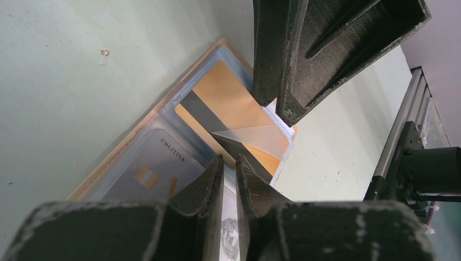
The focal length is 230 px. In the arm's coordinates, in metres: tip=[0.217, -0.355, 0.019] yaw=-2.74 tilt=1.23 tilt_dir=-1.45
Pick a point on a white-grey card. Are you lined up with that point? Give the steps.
White-grey card: at (163, 168)
Where the gripper would land if lowered straight down: (218, 161)
Error right in the picture ≈ -0.038 m
Error up in the picture ≈ -0.008 m
Picture right, in the arm's axes = (cos(yaw), sin(yaw)) = (cos(-2.74), sin(-2.74)) = (-0.920, -0.391)
Picture up, in the arm's axes = (-sin(yaw), cos(yaw)) = (0.391, -0.920)
Move = error right × picture right + error up × picture up = -0.038 × (-0.920, -0.391) + (-0.008) × (0.391, -0.920) = (0.032, 0.022) m
New position = tip + move = (0.217, -0.355) + (0.032, 0.022) = (0.249, -0.333) m
Distance to move = √(0.032² + 0.022²) = 0.039 m
Lined up (within 0.02 m)? 0.039 ≥ 0.02, so no
